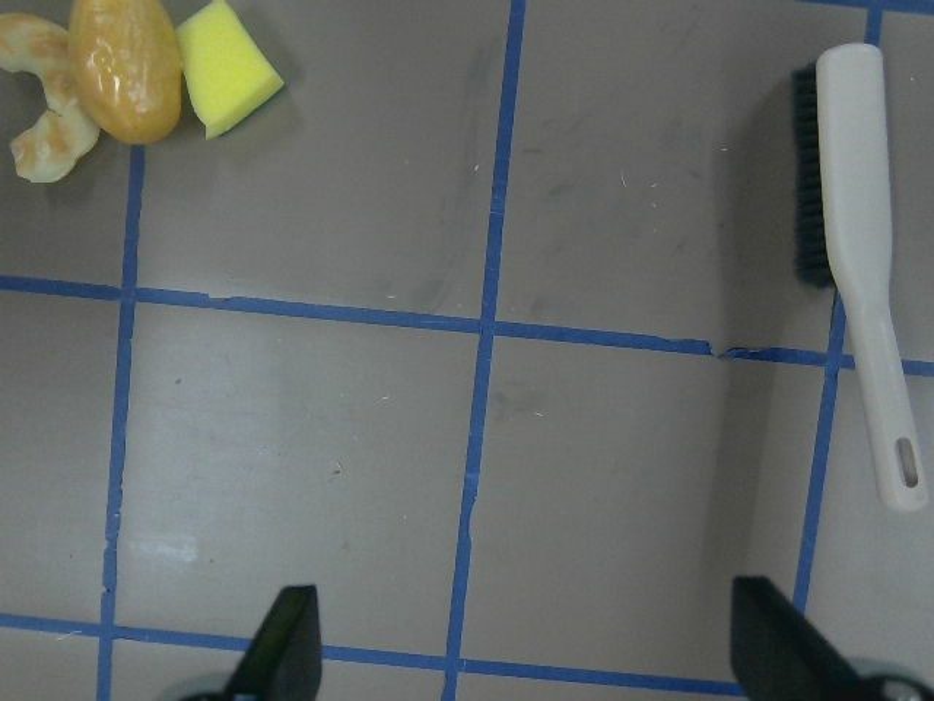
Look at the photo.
1. 5 in forward along the gripper axis — would that still leave it short of the brush handle at (x=851, y=79)? Yes or no?
Yes.
2. How far would the fingers have to move in a straight line to touch the potato (inches)?
~15.6 in.
3. What planar move lines the claw up with the brush handle at (x=851, y=79), no forward motion (inches)?
8.3 in to the right, 7.6 in up.
